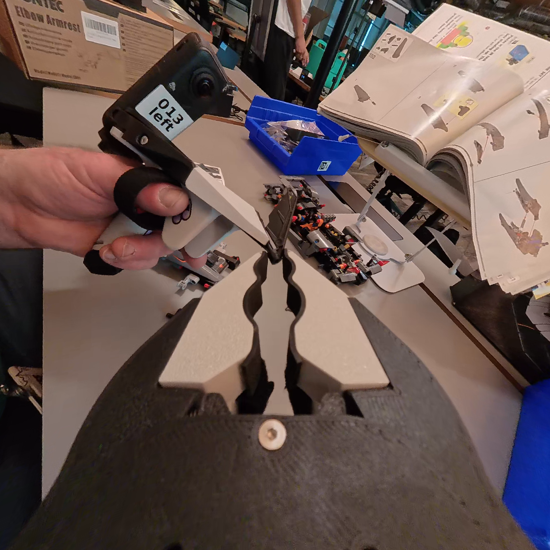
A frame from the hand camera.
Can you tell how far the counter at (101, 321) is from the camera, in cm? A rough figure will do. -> 23 cm
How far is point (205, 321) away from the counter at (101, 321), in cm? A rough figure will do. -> 21 cm
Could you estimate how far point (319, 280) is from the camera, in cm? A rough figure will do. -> 11 cm
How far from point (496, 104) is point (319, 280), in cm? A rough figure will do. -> 48 cm
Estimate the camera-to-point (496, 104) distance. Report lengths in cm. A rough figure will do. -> 35 cm
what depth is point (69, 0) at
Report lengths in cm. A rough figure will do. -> 41 cm
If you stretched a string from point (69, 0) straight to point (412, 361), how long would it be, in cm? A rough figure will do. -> 73 cm
